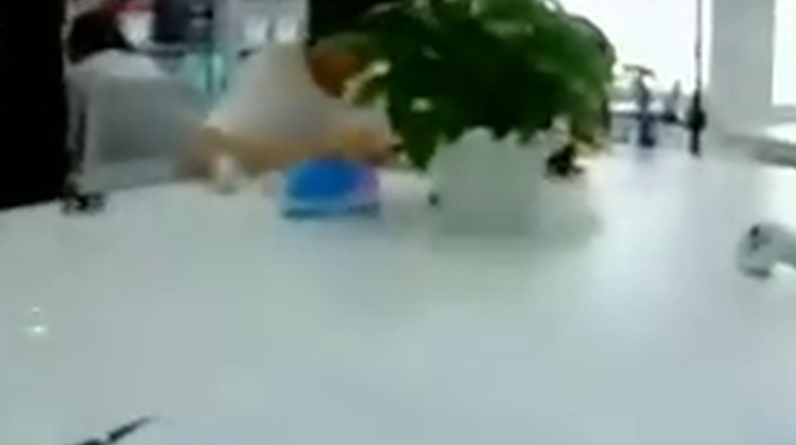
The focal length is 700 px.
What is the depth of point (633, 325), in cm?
53.7
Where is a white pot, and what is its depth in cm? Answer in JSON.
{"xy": [492, 178], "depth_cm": 83.8}
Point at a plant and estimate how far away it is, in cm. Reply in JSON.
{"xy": [486, 57], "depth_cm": 73.7}
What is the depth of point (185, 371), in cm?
44.3
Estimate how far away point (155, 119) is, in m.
2.249
